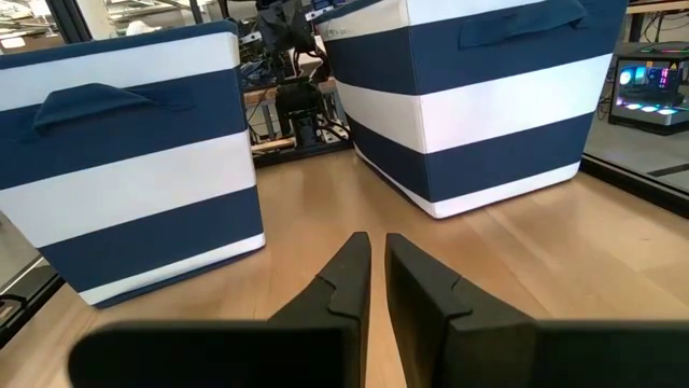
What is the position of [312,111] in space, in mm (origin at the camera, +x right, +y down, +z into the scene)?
(-66, -175, 728)

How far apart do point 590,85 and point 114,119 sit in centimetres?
51.4

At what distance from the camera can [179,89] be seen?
331 mm

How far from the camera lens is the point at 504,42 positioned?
1.177 ft

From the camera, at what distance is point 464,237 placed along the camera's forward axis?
0.405 meters

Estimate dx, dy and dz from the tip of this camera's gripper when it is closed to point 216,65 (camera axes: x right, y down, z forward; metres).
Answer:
(-0.133, -0.144, 0.226)

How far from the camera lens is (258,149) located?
77.9 cm

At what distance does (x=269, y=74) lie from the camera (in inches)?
26.90

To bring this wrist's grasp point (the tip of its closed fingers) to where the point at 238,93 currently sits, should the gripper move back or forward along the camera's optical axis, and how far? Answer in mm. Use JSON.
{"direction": "forward", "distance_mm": 248}

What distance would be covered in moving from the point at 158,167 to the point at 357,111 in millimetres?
336

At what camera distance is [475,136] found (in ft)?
1.356

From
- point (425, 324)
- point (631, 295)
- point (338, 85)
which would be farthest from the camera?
point (338, 85)

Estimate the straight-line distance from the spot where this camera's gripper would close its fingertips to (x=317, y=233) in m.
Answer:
0.371

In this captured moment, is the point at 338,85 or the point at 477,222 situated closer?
the point at 477,222

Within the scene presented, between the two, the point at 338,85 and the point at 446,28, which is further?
the point at 338,85

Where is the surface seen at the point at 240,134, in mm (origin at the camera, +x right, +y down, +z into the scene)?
(-112, -66, 378)

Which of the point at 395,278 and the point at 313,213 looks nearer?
the point at 395,278

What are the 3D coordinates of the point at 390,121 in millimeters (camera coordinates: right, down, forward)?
(62, -101, 475)

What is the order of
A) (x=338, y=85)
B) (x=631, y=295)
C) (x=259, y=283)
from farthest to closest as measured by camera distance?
(x=338, y=85)
(x=259, y=283)
(x=631, y=295)

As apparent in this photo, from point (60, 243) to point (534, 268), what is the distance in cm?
48.2

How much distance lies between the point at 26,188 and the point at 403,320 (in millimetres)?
396

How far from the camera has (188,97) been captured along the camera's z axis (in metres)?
0.338

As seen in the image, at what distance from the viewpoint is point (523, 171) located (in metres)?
0.452

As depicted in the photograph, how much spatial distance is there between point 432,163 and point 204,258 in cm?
30.4

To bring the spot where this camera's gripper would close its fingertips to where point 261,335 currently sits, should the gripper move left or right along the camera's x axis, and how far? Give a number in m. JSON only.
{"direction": "left", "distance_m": 0.019}

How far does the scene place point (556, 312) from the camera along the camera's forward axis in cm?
28.7

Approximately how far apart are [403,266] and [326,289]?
23 mm
